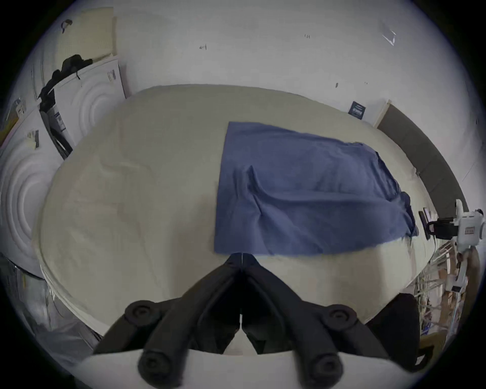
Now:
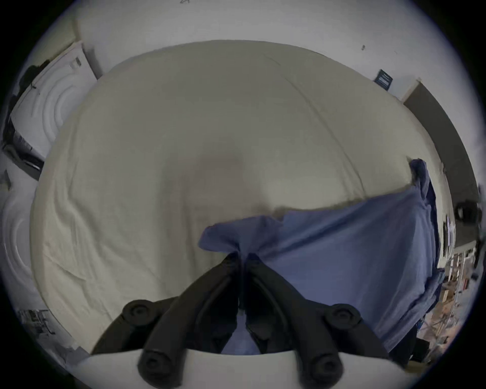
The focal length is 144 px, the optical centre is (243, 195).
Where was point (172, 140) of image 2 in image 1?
[208, 139]
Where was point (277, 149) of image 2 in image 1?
[259, 146]
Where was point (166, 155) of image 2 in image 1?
[206, 145]
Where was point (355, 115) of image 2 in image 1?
[312, 134]
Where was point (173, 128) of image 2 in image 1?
[208, 135]
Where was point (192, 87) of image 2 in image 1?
[215, 117]
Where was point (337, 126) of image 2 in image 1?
[295, 139]
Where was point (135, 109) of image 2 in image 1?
[180, 123]
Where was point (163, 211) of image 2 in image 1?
[204, 164]
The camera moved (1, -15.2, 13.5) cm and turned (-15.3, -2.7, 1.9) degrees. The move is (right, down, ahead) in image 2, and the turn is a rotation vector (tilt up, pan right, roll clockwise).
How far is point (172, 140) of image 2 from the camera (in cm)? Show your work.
Same point in image 1: (208, 139)
Lens distortion: too large to triangulate
Estimated depth ~ 15.4 cm
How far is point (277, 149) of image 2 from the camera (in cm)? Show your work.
Same point in image 1: (259, 146)
Lens distortion: small
Without the rotation = (259, 146) rotated by (15.3, 2.7, -1.9) degrees = (266, 96)
Disparity in y = 96 - 149 = -53 px
Pixels from centre = 96 - 195 = -99 px
Depth = (focal length * move down - pixels from centre * move ahead) / disparity = (144 * (-15.2) - (-99) * 13.5) / (-53) = (-2188.8 - (-1336.5)) / (-53) = -852.3 / (-53) = 16.1 cm
